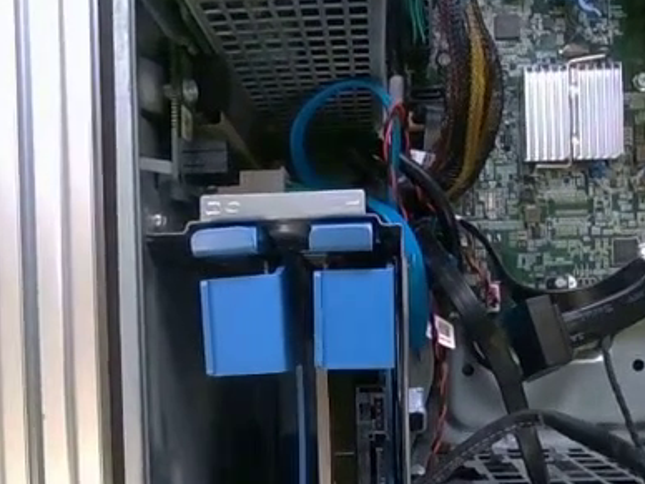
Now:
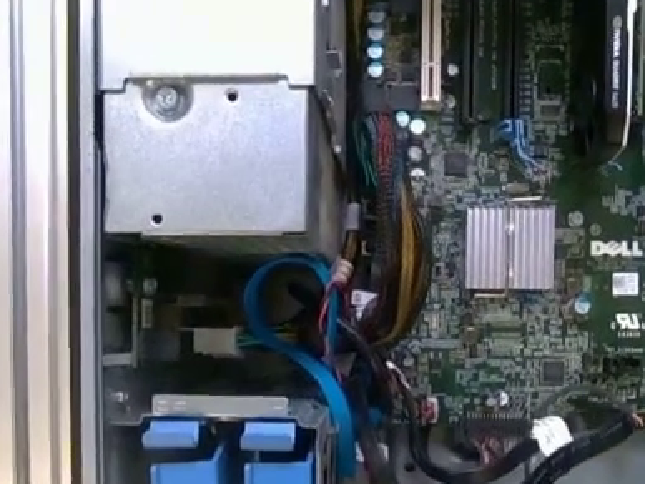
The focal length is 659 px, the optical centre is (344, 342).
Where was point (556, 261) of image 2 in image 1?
[624, 127]
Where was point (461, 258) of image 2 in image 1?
[518, 129]
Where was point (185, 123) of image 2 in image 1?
out of view
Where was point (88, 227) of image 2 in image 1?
out of view
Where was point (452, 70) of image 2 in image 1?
out of view
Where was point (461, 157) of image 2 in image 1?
[512, 19]
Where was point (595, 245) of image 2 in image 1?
out of view
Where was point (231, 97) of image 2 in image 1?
out of view
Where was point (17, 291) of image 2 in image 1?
[25, 200]
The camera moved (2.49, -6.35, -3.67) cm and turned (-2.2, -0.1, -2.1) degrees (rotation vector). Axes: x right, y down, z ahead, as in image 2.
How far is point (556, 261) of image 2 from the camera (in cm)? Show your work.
In image 1: (624, 127)
Lens distortion: small
Corrected for the turn = (624, 127) rotated by (2.2, 0.1, 2.1) degrees = (637, 109)
Parallax in y = 109 - 261 = -152 px
Pixels from centre = 109 - 342 = -233 px
Depth = (focal length * move down - pixels from centre * move ahead) / parallax = (659 * (-6.35) - (-233) * (-3.67)) / (-152) = (-4184.65 - 855.11) / (-152) = -5039.76 / (-152) = 33.2 cm
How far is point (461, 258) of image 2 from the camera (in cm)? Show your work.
In image 1: (518, 129)
Lens distortion: small
Corrected for the turn = (518, 129) rotated by (2.2, 0.1, 2.1) degrees = (530, 107)
Parallax in y = 107 - 258 = -151 px
Pixels from centre = 107 - 342 = -235 px
Depth = (focal length * move down - pixels from centre * move ahead) / parallax = (659 * (-6.35) - (-235) * (-3.67)) / (-151) = (-4184.65 - 862.45) / (-151) = -5047.1 / (-151) = 33.4 cm
